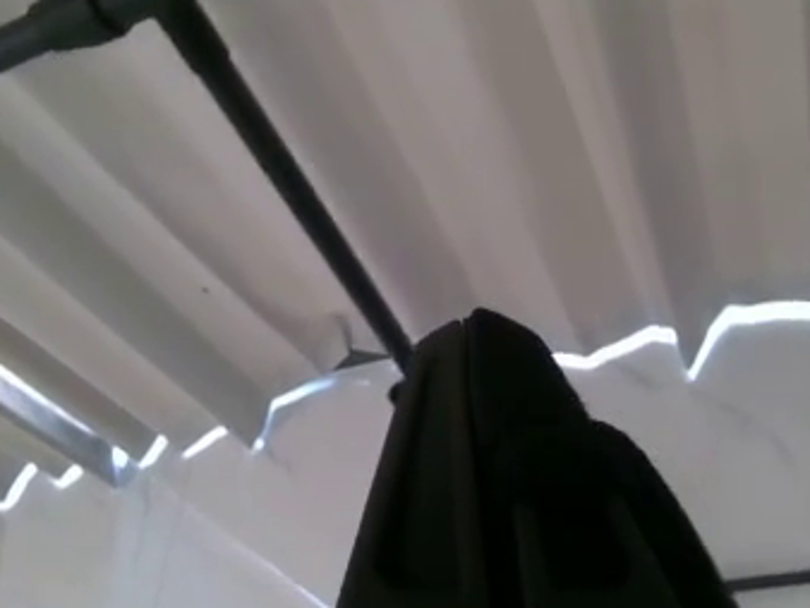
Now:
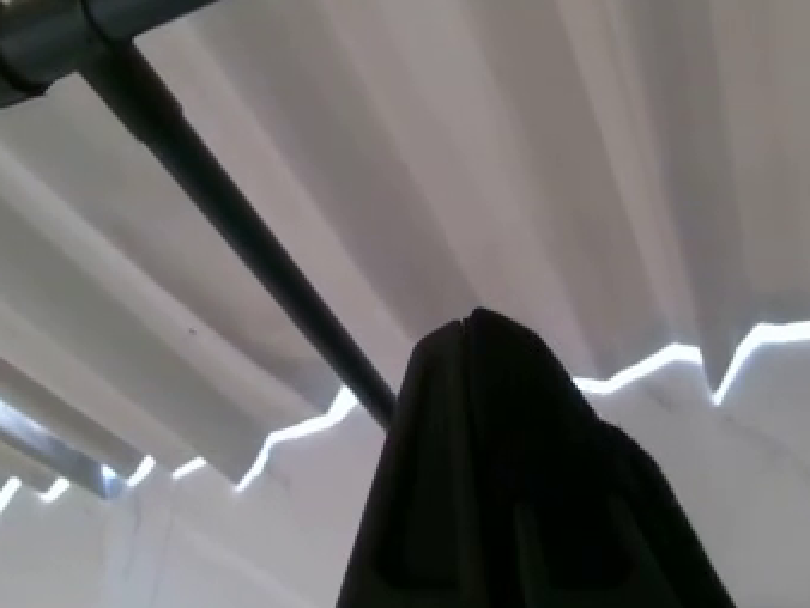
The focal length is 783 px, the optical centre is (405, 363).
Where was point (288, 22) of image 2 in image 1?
[295, 24]
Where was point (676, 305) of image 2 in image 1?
[651, 286]
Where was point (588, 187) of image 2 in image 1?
[567, 177]
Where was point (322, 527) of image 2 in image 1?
[324, 503]
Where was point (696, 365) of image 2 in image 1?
[671, 345]
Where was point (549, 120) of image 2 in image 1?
[530, 114]
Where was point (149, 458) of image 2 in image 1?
[161, 437]
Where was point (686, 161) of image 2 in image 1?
[655, 151]
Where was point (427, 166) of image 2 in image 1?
[420, 157]
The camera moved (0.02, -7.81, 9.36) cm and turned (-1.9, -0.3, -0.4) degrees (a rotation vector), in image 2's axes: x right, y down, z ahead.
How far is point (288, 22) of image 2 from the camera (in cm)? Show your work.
In image 1: (295, 24)
Lens distortion: small
Without the rotation = (295, 24) rotated by (1.9, 0.3, 0.4) degrees = (300, -8)
Shift in y = -8 - 22 = -30 px
Pixels from centre = -8 - 363 = -371 px
Depth = (focal length * move down - pixels from centre * move ahead) / shift = (783 * (-7.81) - (-371) * 9.36) / (-30) = (-6115.23 - (-3472.56)) / (-30) = -2642.67 / (-30) = 88.1 cm
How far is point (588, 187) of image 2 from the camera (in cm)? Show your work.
In image 1: (567, 177)
Lens distortion: small
Without the rotation = (567, 177) rotated by (1.9, 0.3, 0.4) degrees = (574, 150)
Shift in y = 150 - 187 = -37 px
Pixels from centre = 150 - 363 = -213 px
Depth = (focal length * move down - pixels from centre * move ahead) / shift = (783 * (-7.81) - (-213) * 9.36) / (-37) = (-6115.23 - (-1993.68)) / (-37) = -4121.55 / (-37) = 111.4 cm
